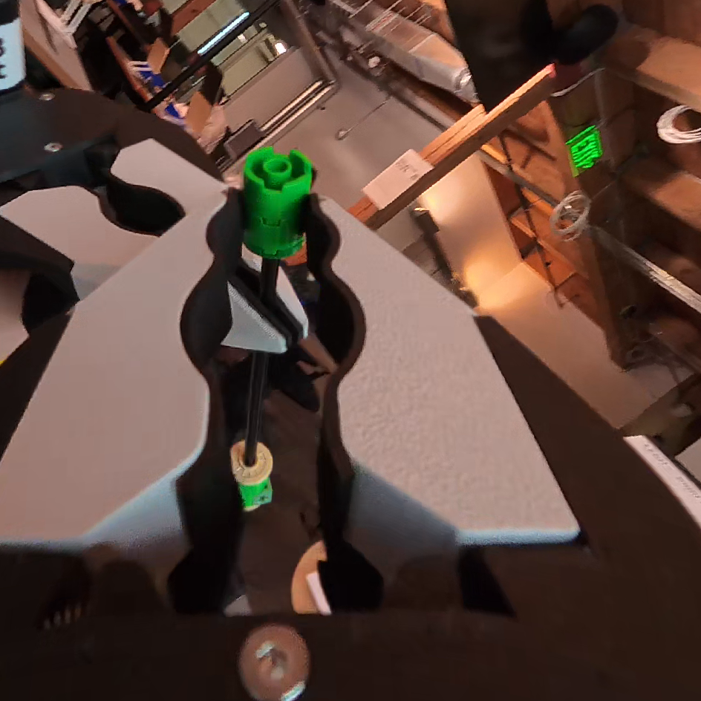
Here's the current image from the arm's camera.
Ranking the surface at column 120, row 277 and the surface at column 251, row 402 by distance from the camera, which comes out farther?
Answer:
I think the surface at column 251, row 402.
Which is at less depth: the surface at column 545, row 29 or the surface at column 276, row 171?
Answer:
Going with the surface at column 276, row 171.
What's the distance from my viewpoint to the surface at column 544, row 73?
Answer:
Looks like 377.5 centimeters.
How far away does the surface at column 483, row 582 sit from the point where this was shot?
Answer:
Its depth is about 6.8 centimeters.
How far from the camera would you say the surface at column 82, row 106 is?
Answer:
Close to 21.1 centimeters.
